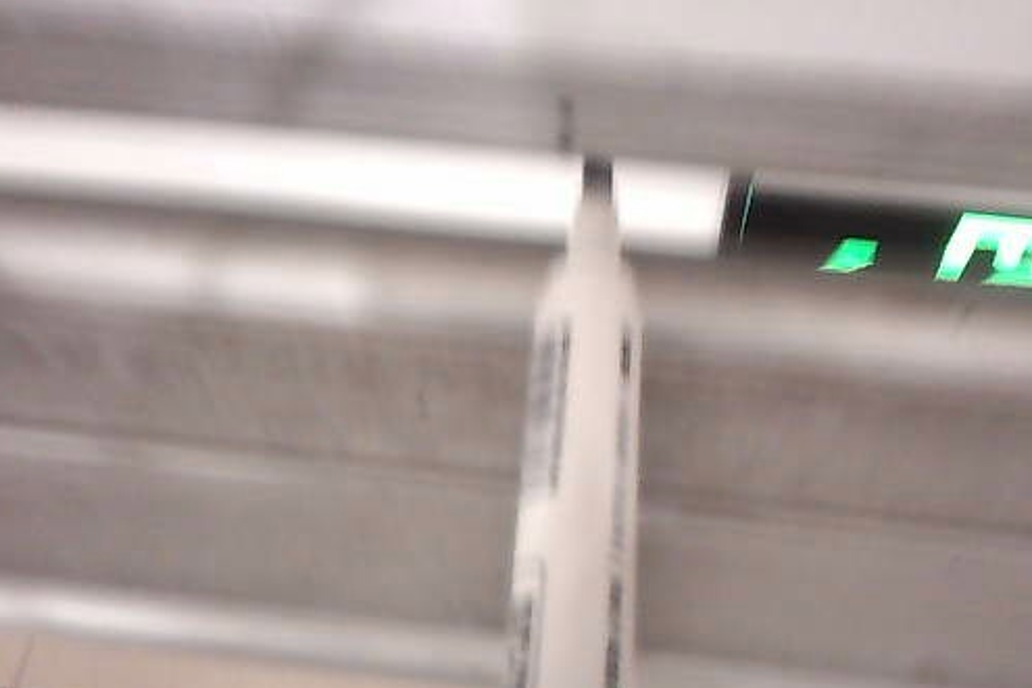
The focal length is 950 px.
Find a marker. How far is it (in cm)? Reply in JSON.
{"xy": [572, 578], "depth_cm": 10.8}
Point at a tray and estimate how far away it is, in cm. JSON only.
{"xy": [228, 157], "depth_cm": 14.3}
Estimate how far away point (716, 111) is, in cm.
12.3
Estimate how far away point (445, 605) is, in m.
0.129
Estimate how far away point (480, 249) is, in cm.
14.9
